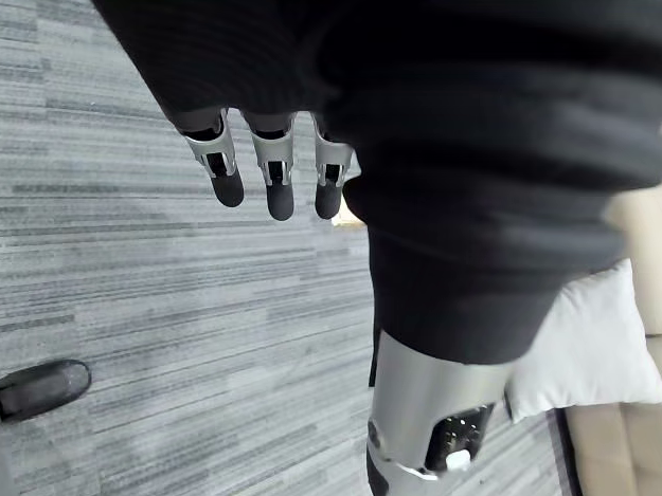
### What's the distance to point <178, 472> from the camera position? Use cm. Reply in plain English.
Looking through the camera, point <178, 472> is about 53.9 centimetres away.

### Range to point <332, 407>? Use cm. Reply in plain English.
Along the camera's viewing axis, point <332, 407> is 69.3 centimetres out.

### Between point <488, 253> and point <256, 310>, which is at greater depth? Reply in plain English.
Ranking point <488, 253> and point <256, 310> by depth, the farther comes out as point <256, 310>.

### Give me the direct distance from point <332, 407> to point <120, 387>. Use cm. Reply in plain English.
Point <332, 407> and point <120, 387> are 40.1 centimetres apart.

